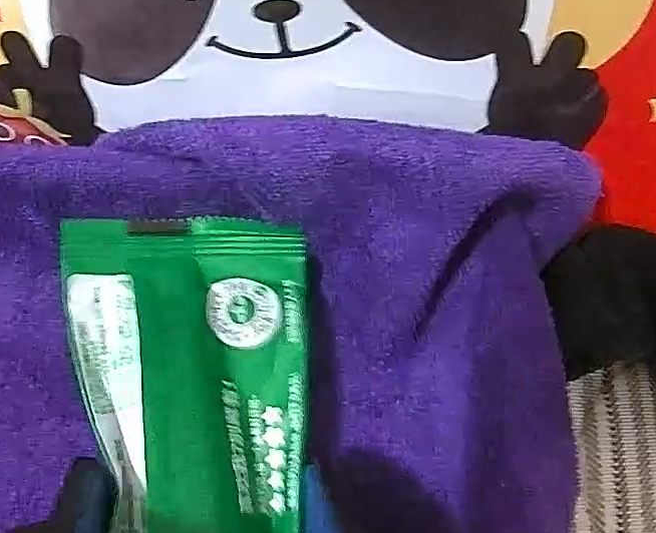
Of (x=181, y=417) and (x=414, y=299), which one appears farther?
(x=414, y=299)

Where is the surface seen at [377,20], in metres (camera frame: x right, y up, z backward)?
(0.011, 0.047, -0.112)

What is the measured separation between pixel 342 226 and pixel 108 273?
0.048 metres

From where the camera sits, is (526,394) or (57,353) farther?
(57,353)

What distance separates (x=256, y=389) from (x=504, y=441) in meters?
0.048

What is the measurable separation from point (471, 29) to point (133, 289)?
8.3cm

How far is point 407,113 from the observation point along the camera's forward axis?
12.8 centimetres

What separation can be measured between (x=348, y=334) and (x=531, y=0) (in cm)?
8.2

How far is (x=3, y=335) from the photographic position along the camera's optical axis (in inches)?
5.33

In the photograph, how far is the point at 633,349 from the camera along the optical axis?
0.491ft

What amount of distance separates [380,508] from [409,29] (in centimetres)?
9.5

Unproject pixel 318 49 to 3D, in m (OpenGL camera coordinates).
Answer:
(-0.001, 0.043, -0.117)

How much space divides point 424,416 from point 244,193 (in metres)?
0.060

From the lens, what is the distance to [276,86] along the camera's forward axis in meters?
0.124

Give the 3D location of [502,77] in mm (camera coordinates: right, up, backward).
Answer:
(37, 39, -121)

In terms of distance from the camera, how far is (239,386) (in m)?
0.115

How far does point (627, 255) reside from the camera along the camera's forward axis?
0.150 m

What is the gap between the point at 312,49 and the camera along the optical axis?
117mm

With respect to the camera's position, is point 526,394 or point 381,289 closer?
point 526,394

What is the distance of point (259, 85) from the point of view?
124mm

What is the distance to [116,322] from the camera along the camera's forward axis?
0.369 ft
